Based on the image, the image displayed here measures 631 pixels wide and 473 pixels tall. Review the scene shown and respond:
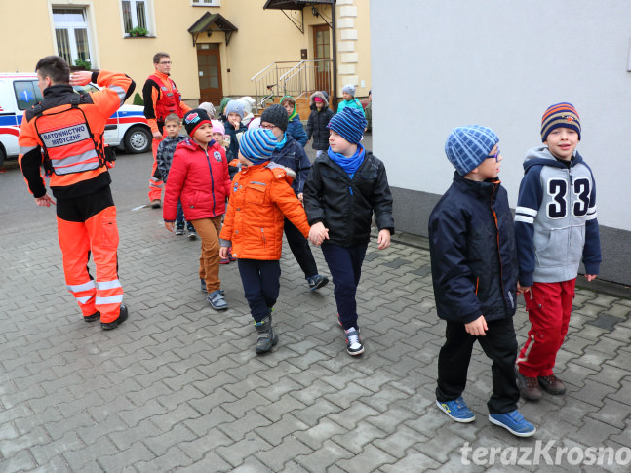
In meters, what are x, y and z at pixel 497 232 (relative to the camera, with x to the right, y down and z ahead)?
(0.96, -0.02, 3.07)

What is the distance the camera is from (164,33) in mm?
22964

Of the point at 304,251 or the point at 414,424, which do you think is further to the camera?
the point at 304,251

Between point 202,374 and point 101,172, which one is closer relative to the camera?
point 202,374

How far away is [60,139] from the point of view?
4.55 m

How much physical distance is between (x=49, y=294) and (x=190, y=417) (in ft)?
9.56

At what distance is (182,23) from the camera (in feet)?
76.7

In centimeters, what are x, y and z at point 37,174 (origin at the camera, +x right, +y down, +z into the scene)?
(-229, -51, 480)

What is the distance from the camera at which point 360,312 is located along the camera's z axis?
4934 mm

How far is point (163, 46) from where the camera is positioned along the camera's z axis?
23.0 meters

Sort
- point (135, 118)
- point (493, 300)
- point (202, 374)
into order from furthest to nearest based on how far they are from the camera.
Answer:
point (135, 118) > point (202, 374) > point (493, 300)

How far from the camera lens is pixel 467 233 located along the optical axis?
3.04 metres

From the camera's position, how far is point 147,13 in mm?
22604

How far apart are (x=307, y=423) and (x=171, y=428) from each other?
0.80 metres

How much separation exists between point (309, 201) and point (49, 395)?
216 cm

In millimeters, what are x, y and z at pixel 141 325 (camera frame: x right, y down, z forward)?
(-1456, 745, 4893)

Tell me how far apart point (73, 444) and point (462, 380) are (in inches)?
88.4

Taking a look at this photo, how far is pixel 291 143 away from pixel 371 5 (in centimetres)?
236

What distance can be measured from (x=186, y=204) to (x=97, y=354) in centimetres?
151

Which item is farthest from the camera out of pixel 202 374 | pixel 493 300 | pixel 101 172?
pixel 101 172

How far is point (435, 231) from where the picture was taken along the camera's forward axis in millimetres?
3086

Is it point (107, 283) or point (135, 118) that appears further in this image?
point (135, 118)

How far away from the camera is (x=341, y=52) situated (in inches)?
797
